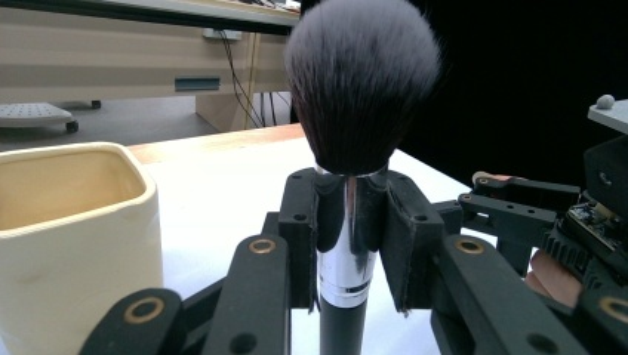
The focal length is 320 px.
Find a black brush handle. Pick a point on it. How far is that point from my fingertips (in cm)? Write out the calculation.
Where the fingertips would meet: at (342, 198), depth ≈ 11.4 cm
Black brush handle: at (341, 320), depth ≈ 11.6 cm
Ahead = object depth - fingertip depth = 11.6 - 11.4 = 0.2 cm
Right of the fingertips ≈ 0.0 cm
Down from the fingertips ≈ 4.4 cm
Distance = √(ahead² + right² + down²) = √(0.2² + 0.0² + 4.4²) = 4.4 cm
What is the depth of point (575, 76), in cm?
84.6
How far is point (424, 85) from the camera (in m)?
0.074
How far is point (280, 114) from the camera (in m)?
1.988
